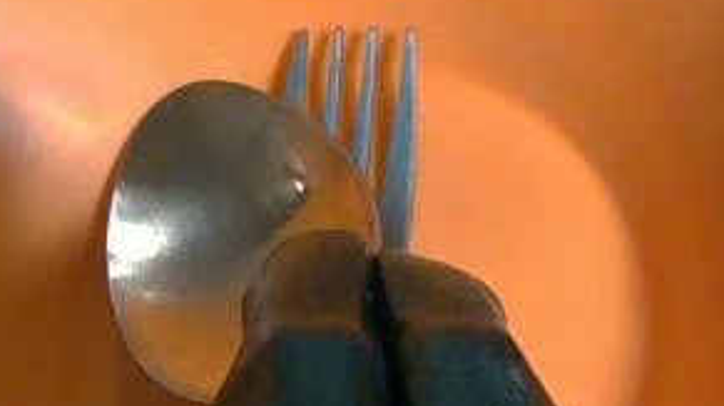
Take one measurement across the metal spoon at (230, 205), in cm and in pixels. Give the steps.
True size ≈ 4.3 cm
Opposite edges: (117, 318), (315, 123)
Apparent size = √((315 − 117)² + (318 − 123)²) = 278 px
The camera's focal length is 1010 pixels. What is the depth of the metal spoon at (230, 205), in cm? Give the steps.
Depth = focal length × true size ÷ apparent size = 1010 × 4.3 ÷ 278 = 15.6 cm
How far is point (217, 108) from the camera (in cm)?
16.4
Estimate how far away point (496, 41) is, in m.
0.149
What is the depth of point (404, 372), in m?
0.072
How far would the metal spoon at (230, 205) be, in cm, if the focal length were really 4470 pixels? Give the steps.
Depth = focal length × true size ÷ apparent size = 4470 × 4.3 ÷ 278 = 69.1 cm
